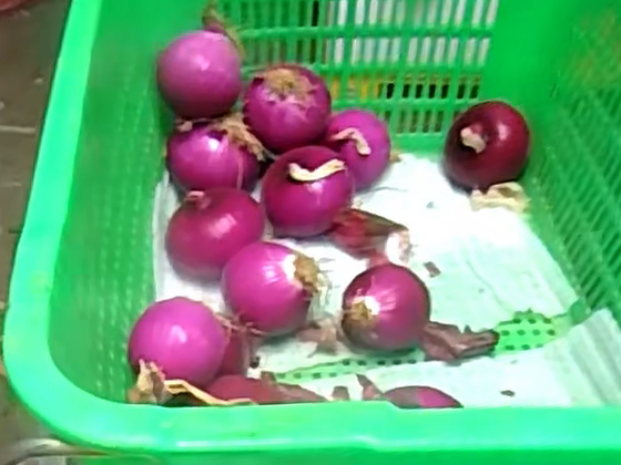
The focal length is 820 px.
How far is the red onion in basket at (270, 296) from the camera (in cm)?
67.9
